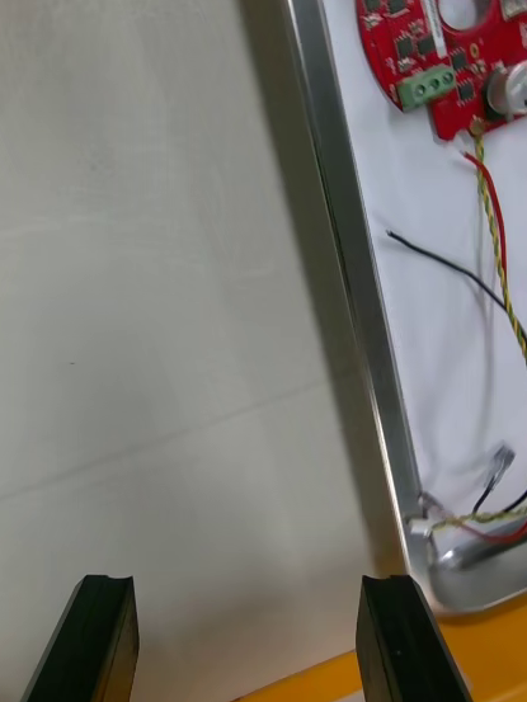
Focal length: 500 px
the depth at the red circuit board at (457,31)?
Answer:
7.1 inches
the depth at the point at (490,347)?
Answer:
9.2 inches
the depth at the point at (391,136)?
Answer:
7.6 inches
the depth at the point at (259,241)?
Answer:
7.7 inches
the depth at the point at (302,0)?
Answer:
6.5 inches
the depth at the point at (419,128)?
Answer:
7.6 inches
